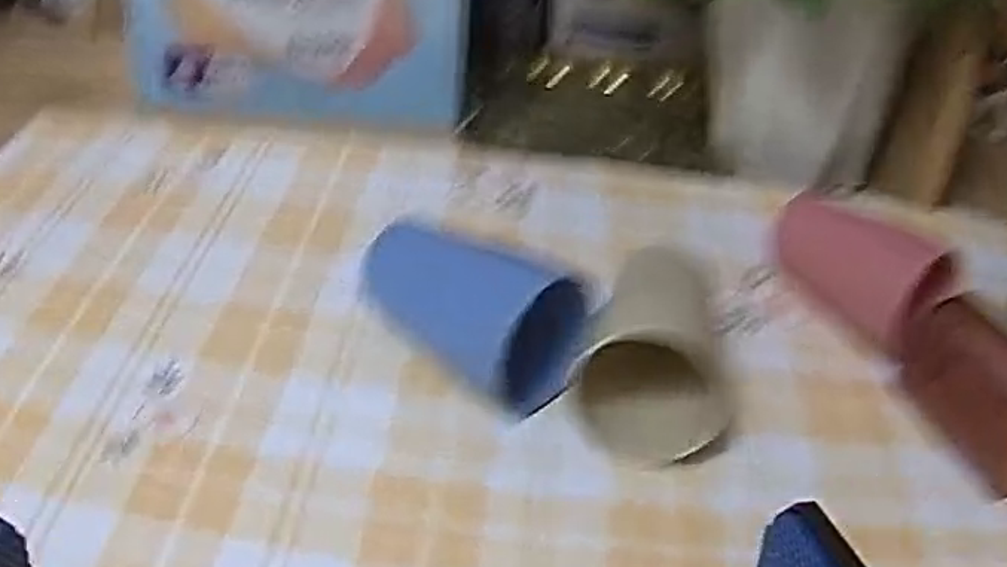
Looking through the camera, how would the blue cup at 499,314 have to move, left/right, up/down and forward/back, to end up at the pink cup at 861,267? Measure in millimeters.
210 right, then 19 up, then 54 forward
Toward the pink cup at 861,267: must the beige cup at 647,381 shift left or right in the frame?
right
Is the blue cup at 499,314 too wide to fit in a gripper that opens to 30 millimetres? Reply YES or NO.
YES
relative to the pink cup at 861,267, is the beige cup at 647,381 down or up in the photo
down
